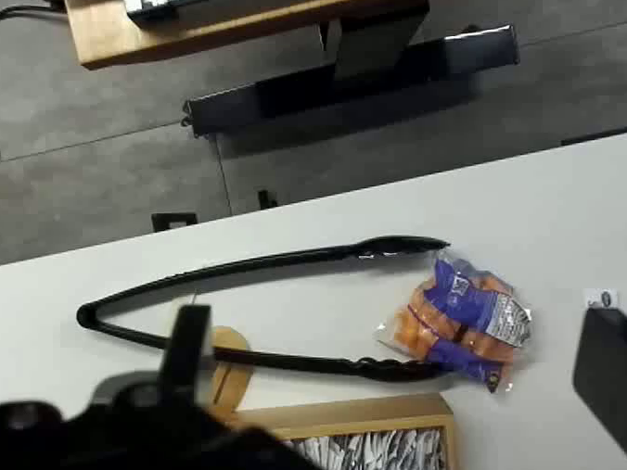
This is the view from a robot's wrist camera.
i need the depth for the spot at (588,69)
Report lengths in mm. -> 1406 millimeters or so.
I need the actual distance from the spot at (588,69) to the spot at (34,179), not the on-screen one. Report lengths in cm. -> About 115.5 centimeters.
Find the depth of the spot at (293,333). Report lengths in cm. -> About 56.9 centimeters.
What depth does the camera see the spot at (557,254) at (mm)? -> Somewhere near 568 millimeters.
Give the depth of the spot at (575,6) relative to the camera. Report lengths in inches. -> The camera is 55.1 inches from the spot at (575,6).
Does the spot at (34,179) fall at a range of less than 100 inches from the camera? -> Yes.
